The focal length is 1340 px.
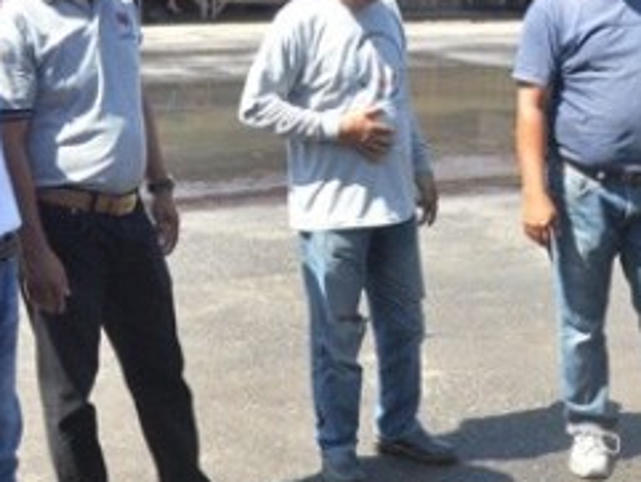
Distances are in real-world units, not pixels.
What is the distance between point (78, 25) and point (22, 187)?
0.47m

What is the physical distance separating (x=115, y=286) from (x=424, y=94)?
426 inches

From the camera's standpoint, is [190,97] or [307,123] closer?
[307,123]

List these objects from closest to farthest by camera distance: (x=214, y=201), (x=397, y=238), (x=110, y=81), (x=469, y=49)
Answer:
(x=110, y=81) < (x=397, y=238) < (x=214, y=201) < (x=469, y=49)

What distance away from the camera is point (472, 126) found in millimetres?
12125

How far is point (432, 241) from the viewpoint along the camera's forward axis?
25.6ft

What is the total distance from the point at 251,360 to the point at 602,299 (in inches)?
68.7

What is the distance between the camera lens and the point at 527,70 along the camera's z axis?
4.45 metres

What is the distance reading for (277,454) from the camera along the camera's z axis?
472 centimetres

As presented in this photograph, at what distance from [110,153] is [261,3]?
67.7 ft

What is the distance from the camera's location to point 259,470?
460 centimetres

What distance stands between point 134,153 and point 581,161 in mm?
1491

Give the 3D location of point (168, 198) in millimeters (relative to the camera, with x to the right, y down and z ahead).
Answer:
(-464, -134, 4186)

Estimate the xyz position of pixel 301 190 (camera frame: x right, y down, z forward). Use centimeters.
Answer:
(-6, -17, 439)

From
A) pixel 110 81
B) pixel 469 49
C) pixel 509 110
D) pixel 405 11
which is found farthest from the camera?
pixel 405 11

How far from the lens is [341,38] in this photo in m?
4.31

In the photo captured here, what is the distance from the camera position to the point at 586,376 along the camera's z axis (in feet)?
14.8

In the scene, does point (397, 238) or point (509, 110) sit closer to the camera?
point (397, 238)

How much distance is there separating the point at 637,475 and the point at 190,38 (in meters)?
16.1

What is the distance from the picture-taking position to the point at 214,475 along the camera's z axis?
4.56 meters

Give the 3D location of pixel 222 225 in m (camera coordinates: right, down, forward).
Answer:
(-0.59, -0.10, 8.20)

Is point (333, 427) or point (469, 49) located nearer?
point (333, 427)

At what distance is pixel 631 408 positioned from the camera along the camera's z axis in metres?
5.16
